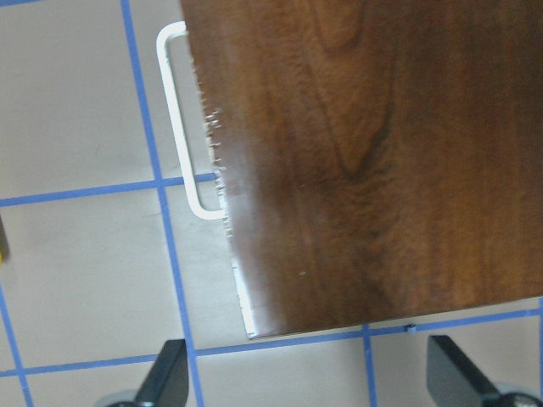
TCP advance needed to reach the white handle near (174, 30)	34 cm
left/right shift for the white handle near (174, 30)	left by 13 cm
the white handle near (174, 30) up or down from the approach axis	up
